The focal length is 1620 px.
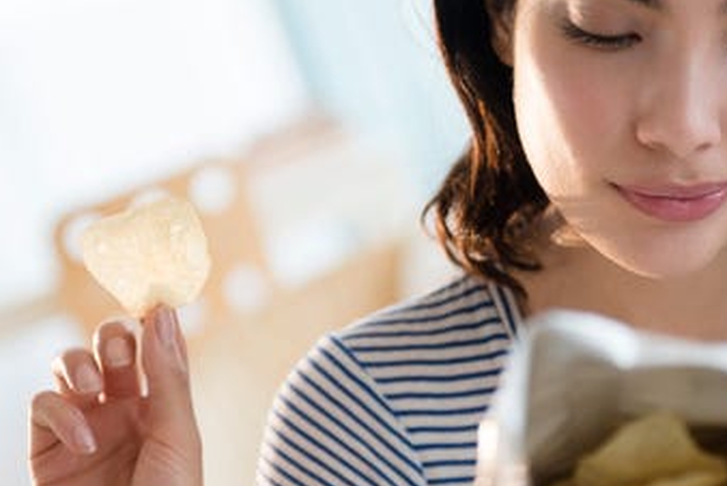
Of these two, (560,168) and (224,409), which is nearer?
(560,168)

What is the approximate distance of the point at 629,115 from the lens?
3.24 ft

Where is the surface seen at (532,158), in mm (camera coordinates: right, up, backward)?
(114, 58, -1093)

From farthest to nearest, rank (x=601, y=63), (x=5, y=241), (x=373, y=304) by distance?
1. (x=5, y=241)
2. (x=373, y=304)
3. (x=601, y=63)

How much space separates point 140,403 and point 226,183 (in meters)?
1.90

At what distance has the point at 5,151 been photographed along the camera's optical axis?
4506 mm

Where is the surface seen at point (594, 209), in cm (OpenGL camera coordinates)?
(15, 2, -104)

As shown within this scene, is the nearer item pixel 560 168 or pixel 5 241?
pixel 560 168

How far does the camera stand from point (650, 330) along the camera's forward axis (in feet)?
4.02

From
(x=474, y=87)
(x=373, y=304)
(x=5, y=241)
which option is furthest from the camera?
(x=5, y=241)

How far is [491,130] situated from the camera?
1.26 m

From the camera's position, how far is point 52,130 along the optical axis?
456 centimetres

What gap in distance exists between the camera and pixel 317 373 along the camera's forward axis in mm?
1238

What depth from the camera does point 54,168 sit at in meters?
4.57

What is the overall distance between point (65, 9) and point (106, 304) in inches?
67.5

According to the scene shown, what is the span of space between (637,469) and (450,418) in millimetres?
548

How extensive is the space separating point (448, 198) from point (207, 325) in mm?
1329

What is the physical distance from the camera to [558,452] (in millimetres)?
664

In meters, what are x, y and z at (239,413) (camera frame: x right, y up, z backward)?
(-0.16, -0.23, -2.18)

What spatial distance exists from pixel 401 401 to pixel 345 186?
282cm

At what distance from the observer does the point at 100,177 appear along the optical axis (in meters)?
4.59

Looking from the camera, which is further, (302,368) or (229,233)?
(229,233)

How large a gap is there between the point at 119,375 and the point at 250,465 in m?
1.03
